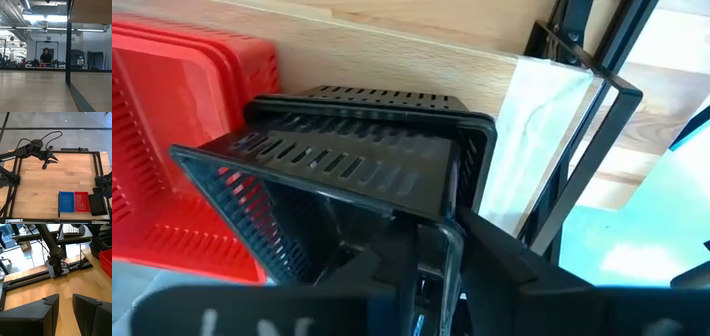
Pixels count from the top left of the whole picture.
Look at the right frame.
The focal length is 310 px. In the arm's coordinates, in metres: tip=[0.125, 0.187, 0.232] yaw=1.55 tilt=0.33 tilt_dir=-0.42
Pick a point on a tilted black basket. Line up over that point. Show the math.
Tilted black basket: at (346, 177)
Spot straight below the gripper: (450, 97)
Offset right in the picture ≈ -0.032 m
Offset up in the picture ≈ 0.016 m, after correcting for the viewing angle (in raw pixels, the point is below the landing spot)
Picture right, in the arm's axes = (cos(yaw), sin(yaw)) = (cos(1.55), sin(1.55)) = (0.021, 1.000)
Picture up, in the arm's axes = (-sin(yaw), cos(yaw)) = (-1.000, 0.021)
Move = offset right × picture right + offset up × picture up = -0.032 × (0.021, 1.000) + 0.016 × (-1.000, 0.021) = (-0.017, -0.032) m
New position = tip + move = (0.125, 0.187) + (-0.017, -0.032) = (0.108, 0.155) m
Length of the move = √((-0.017)² + (-0.032)²) = 0.036 m
Lined up before moving (within 0.02 m)? 0.036 ≥ 0.02, so no
